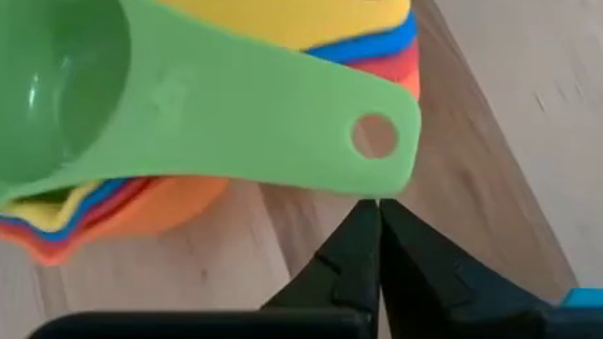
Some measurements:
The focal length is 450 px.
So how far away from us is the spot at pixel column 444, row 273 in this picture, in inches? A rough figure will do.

Somewhere near 3 in.

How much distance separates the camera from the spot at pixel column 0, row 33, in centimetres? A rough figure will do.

I'd say 13 cm.

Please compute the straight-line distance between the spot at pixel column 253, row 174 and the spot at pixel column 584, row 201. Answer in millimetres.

Around 108 mm.

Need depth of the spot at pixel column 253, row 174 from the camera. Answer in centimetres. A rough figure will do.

10 cm.

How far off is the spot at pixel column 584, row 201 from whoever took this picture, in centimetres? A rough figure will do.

14 cm, roughly.

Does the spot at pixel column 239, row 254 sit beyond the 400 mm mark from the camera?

nope

